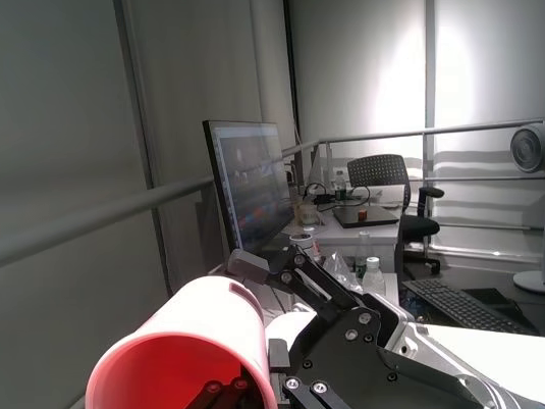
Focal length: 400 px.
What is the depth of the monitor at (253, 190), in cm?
116.2
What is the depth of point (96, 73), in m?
1.123
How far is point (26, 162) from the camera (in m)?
0.906
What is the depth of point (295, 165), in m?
2.782
